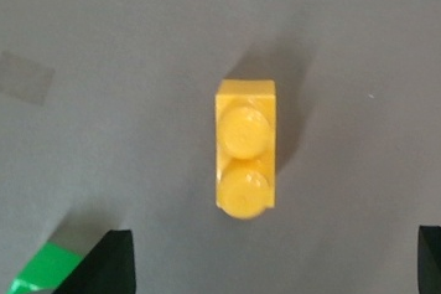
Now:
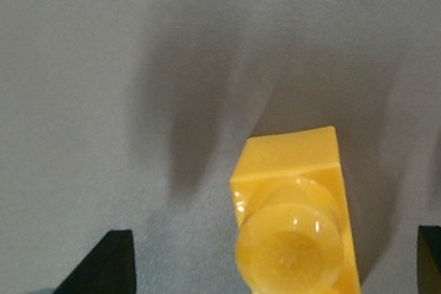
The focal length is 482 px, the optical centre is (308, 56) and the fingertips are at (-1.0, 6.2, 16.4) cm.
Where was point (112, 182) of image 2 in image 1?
[135, 94]
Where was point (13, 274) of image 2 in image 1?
[64, 144]
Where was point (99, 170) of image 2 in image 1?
[129, 86]
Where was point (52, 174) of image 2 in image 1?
[99, 84]
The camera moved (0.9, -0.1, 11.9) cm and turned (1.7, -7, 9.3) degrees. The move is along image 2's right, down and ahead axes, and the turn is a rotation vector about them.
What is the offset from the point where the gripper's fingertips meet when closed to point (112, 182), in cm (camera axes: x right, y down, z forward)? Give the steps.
Same point in image 1: (135, 94)
Lens distortion: small
With the camera's turn undone = (135, 94) rotated by (-1.7, 7, -9.3) degrees = (207, 129)
Parallax in x = 207 - 112 = 95 px
Pixels from centre = 207 - 308 = -101 px
Depth = (focal length · move right - pixels from centre · move ahead) / parallax = (482 · 0.9 - (-101) · 11.9) / 95 = (433.8 - (-1201.9)) / 95 = 1635.7 / 95 = 17.2 cm
Right of the camera = (x - centre x) · depth / focal length = (112 - 308) · 17.2 / 482 = -7.0 cm
Down from the camera = (y - centre y) · depth / focal length = (182 - 56) · 17.2 / 482 = 4.5 cm
From the fingertips = (right, down, depth) - fingertips = (-7.0, 4.5, 17.2) - (-1.0, 6.2, 16.4) = (-6.0, -1.7, 0.8) cm
Would closing now pinch that exact spot? no
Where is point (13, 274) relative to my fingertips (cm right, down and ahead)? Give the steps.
Same point in image 1: (64, 144)
Lens distortion: small
With the camera's turn undone = (64, 144) rotated by (-1.7, 7, -9.3) degrees = (150, 186)
Parallax in x = 150 - 13 = 137 px
Pixels from centre = 150 - 308 = -158 px
Depth = (focal length · move right - pixels from centre · move ahead) / parallax = (482 · 0.9 - (-158) · 11.9) / 137 = (433.8 - (-1880.2)) / 137 = 2314 / 137 = 16.9 cm
Right of the camera ≈ -10.5 cm
Down from the camera ≈ 7.8 cm
From the fingertips = (right, down, depth) - fingertips = (-10.5, 7.8, 16.9) - (-1.0, 6.2, 16.4) = (-9.5, 1.6, 0.5) cm
Would closing now pinch that exact spot? no
